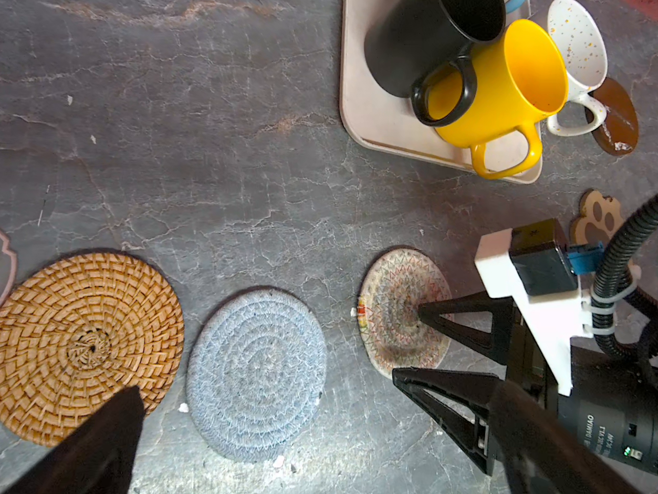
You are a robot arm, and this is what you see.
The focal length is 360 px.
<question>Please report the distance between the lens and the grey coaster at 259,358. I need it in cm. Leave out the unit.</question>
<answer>26.1</answer>
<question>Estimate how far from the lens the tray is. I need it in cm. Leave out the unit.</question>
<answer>34.8</answer>
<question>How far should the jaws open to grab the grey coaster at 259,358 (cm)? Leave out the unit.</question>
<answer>10.2</answer>
